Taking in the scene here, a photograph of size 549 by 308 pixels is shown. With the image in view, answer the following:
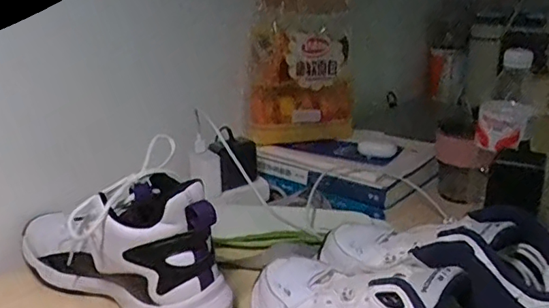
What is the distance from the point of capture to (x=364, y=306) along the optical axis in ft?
1.23

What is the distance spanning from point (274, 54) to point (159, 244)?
44.1 centimetres

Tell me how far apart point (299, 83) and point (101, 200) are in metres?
0.43

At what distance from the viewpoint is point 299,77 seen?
0.81m

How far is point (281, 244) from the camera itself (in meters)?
0.62

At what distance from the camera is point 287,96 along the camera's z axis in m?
0.82

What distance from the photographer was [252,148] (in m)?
0.75

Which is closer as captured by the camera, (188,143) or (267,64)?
(188,143)

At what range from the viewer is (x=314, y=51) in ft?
2.67

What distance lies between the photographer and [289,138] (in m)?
0.82

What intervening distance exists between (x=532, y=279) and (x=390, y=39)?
29.58 inches

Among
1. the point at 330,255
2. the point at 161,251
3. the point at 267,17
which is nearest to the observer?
the point at 161,251

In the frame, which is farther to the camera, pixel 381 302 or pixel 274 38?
pixel 274 38

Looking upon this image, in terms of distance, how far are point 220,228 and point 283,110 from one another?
21.4 cm

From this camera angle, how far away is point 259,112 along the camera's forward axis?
0.84 metres

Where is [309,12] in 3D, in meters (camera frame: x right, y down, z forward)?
(0.055, -0.222, 0.824)

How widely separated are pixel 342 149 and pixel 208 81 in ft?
0.82

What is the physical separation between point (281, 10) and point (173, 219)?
1.515 ft

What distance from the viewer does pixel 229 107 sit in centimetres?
86.5

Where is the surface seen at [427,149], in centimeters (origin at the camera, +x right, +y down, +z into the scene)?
(22.8, -0.6, 78.6)

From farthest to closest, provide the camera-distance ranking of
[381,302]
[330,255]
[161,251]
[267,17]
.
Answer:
[267,17] → [330,255] → [161,251] → [381,302]

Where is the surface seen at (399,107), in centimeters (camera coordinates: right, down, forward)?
(29.7, -11.0, 125.4)

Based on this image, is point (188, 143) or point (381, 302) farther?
point (188, 143)
